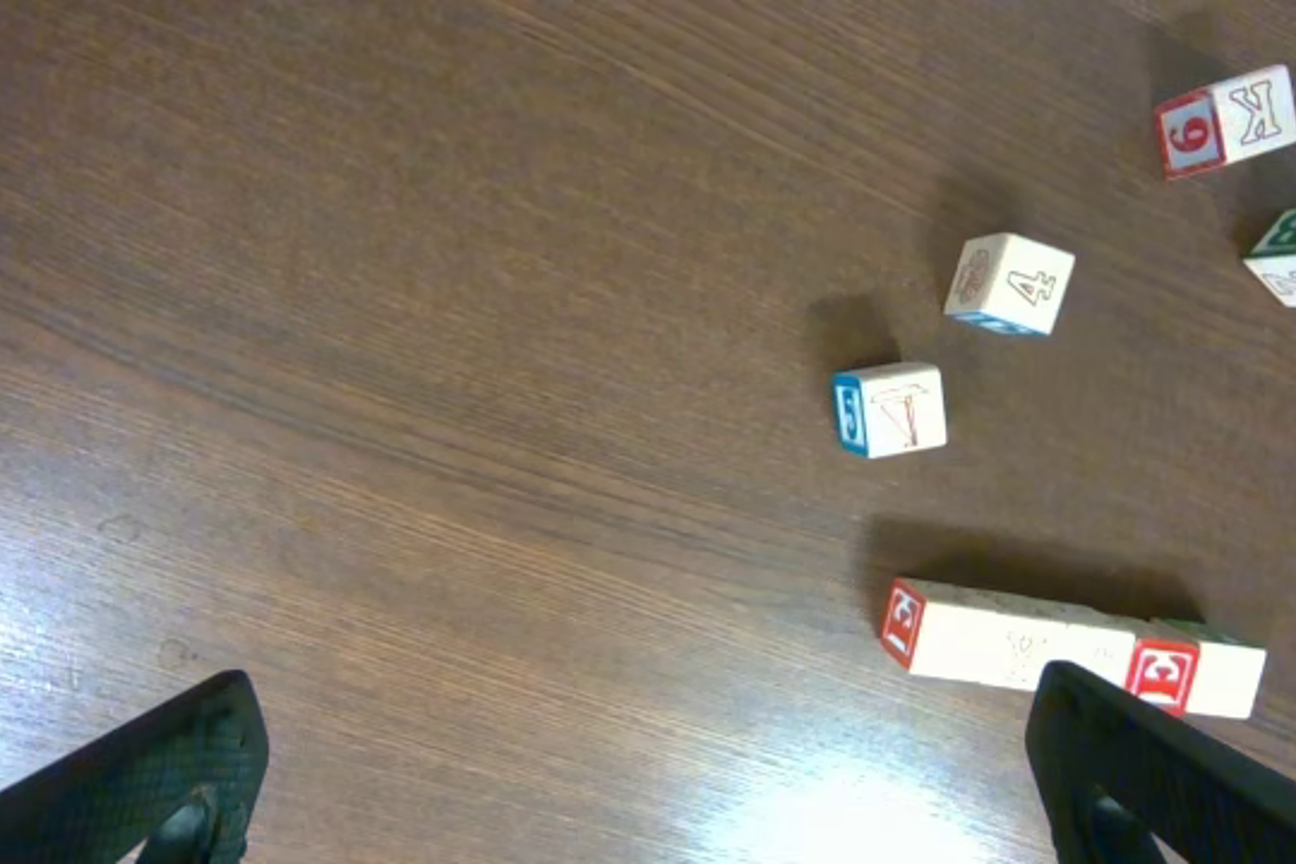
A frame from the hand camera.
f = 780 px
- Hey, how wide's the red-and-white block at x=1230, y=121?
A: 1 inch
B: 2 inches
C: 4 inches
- A
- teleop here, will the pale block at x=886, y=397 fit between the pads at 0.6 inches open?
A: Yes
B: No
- B
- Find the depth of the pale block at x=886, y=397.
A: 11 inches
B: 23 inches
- A
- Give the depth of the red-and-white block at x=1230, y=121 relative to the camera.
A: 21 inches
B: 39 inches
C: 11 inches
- C
